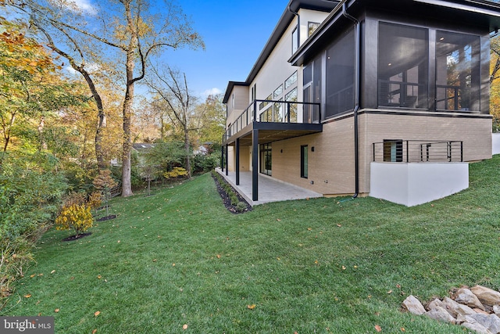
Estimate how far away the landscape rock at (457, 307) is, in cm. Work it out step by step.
Edges: (444, 297), (476, 312)
Physical size ~ 38.5 cm
Apparent size = sqrt((476 - 444)**2 + (312 - 297)**2) = 35 px
Focal length ~ 210 px
Depth = focal length * physical size / apparent size = 210 * 38.5 / 35 = 231.0 cm
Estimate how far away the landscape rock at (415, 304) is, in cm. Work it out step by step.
Edges: (406, 297), (423, 314)
Physical size ~ 27.5 cm
Apparent size = sqrt((423 - 406)**2 + (314 - 297)**2) = 24 px
Depth = focal length * physical size / apparent size = 210 * 27.5 / 24 = 240.6 cm
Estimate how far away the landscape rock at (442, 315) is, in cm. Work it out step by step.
Edges: (426, 312), (455, 321)
Physical size ~ 33.2 cm
Apparent size = sqrt((455 - 426)**2 + (321 - 312)**2) = 30 px
Depth = focal length * physical size / apparent size = 210 * 33.2 / 30 = 232.4 cm
